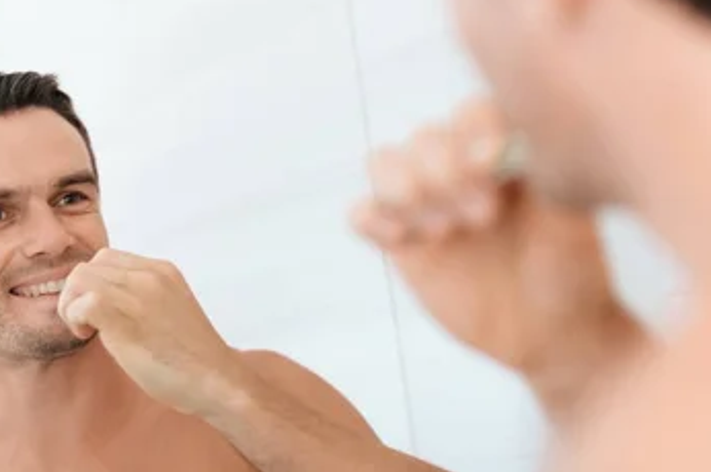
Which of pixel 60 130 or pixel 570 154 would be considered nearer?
pixel 570 154

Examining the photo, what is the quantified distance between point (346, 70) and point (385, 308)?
0.26m

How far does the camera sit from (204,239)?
5.58 ft

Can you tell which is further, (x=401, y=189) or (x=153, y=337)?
(x=153, y=337)

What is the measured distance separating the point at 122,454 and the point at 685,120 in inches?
40.4

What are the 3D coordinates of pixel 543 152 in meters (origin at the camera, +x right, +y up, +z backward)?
(0.07, 0.03, -0.48)

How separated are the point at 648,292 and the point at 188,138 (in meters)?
0.86

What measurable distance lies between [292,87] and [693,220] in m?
1.06

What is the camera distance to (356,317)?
1418mm

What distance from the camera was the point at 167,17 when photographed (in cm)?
175

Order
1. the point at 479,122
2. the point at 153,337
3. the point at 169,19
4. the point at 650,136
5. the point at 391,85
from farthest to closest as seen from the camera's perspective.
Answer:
the point at 169,19 → the point at 391,85 → the point at 153,337 → the point at 479,122 → the point at 650,136

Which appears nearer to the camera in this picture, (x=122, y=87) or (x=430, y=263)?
(x=430, y=263)

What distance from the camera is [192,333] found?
101 cm

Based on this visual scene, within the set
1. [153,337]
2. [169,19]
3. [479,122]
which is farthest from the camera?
[169,19]

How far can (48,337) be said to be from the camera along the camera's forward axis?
131 centimetres

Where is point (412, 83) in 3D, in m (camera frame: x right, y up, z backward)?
(0.06, 0.15, -1.29)

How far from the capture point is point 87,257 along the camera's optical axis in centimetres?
131

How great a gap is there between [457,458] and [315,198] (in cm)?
35

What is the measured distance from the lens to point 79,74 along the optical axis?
78.9 inches

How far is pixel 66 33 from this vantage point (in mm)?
2041

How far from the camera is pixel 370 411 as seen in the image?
1.40 m

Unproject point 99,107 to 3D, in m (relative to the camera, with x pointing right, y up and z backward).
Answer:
(-0.39, 0.20, -1.95)

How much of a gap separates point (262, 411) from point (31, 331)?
1.31 feet
